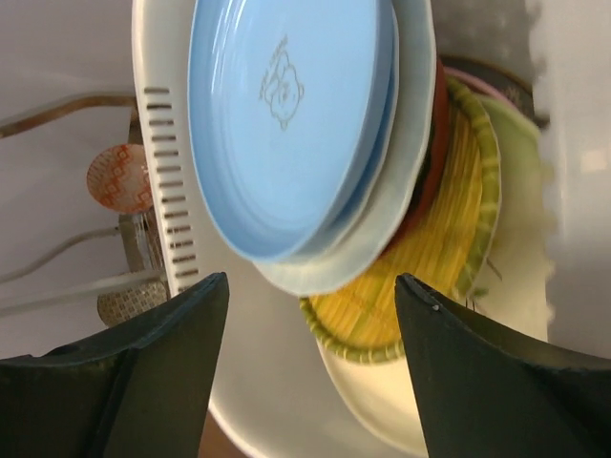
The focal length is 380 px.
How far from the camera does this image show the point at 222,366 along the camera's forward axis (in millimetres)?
293

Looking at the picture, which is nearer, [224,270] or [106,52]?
[224,270]

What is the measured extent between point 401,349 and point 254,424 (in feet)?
0.45

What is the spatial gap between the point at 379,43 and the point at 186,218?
0.20 meters

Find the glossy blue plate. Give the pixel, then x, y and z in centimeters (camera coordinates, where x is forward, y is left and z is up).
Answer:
[286,124], at (21.6, 1.5, 6.4)

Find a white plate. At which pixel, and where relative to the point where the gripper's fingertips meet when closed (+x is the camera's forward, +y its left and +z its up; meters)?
[406,181], offset (0.002, -0.039, 0.039)

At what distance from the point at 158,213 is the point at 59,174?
2.054ft

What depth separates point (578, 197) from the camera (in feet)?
0.30

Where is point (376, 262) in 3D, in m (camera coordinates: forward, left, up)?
(0.226, -0.038, -0.017)

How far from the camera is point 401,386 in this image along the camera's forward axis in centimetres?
22.4

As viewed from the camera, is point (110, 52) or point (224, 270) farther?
point (110, 52)

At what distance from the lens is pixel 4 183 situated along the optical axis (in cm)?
70.8

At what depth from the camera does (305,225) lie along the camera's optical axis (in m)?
0.20

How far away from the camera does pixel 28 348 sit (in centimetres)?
72.6

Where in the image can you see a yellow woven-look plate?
[449, 267]

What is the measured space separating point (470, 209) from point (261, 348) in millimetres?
207

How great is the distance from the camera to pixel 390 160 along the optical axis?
0.16m

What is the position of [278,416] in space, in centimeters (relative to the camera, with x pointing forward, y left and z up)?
(26.5, 2.5, -12.9)

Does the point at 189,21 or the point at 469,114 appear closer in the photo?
the point at 469,114

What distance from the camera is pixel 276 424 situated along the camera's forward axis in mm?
258
